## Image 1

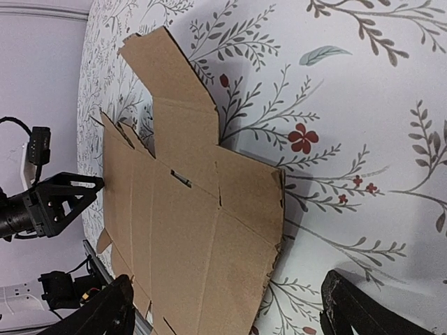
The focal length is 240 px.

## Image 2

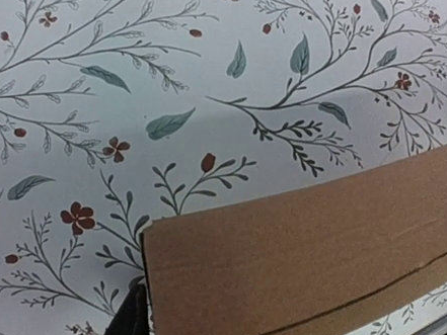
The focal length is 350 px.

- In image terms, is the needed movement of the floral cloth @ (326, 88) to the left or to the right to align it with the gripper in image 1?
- Left.
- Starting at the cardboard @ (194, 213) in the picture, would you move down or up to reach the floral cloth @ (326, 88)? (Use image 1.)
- Up.
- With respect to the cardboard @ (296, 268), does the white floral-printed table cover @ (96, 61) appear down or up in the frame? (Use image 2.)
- Up.
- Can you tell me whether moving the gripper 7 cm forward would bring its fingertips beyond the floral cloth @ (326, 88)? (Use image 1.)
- Yes.
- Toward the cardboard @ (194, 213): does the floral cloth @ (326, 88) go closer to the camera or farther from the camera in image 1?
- Farther.
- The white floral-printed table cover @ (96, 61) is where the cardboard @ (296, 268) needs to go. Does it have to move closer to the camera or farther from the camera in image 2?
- Farther.
